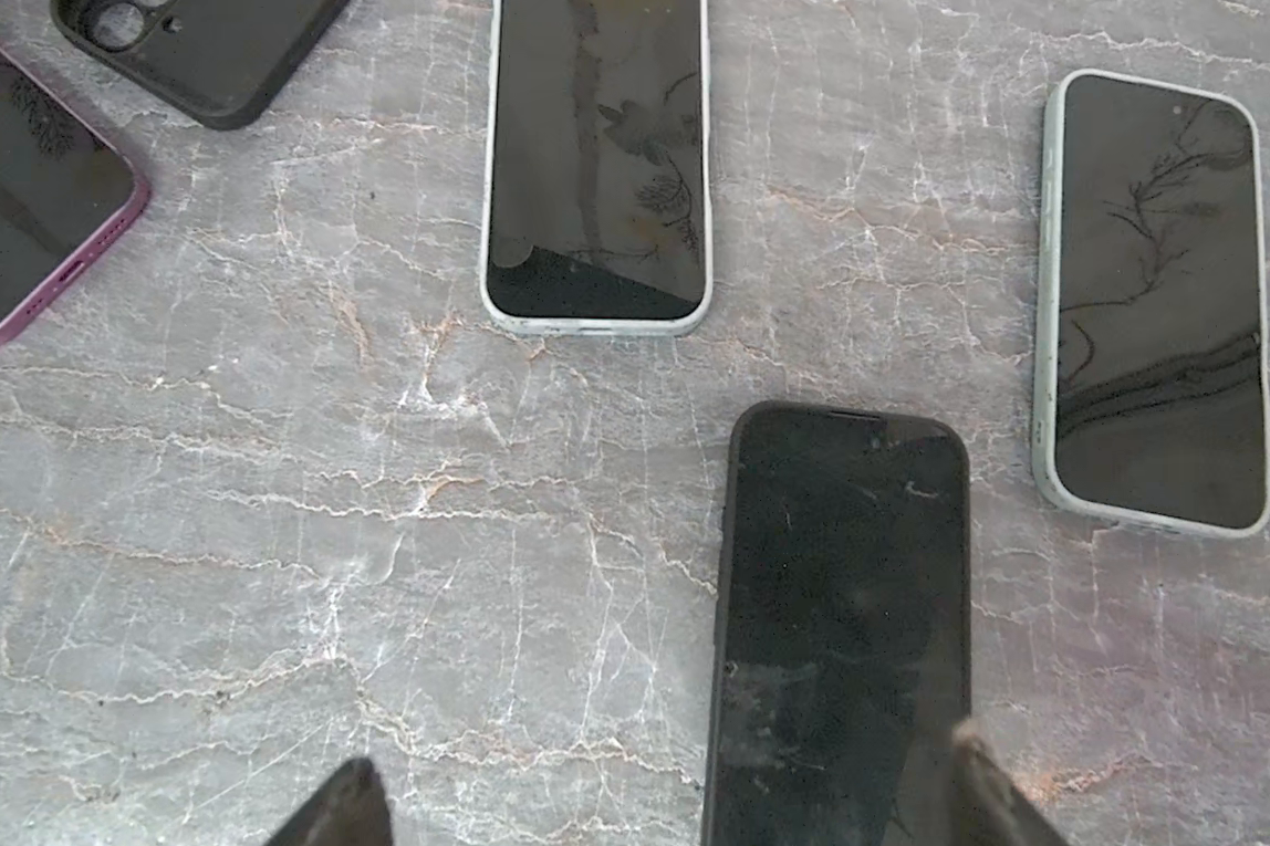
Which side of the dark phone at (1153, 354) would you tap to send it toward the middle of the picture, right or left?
right
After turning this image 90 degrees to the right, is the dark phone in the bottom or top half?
bottom
